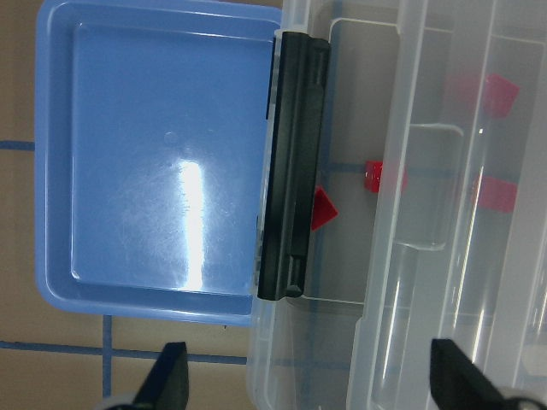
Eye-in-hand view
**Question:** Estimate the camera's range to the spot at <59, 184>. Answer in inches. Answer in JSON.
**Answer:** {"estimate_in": 16.8}

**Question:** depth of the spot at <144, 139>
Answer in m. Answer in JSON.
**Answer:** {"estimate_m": 0.432}

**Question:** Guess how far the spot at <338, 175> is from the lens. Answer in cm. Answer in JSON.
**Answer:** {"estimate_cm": 43.7}

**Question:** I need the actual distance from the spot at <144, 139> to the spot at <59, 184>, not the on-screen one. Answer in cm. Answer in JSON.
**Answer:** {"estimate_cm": 10.3}

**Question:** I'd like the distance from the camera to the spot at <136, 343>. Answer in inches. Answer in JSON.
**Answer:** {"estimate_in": 18.4}

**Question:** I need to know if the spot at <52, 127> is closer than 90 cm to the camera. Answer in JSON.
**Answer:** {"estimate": true}

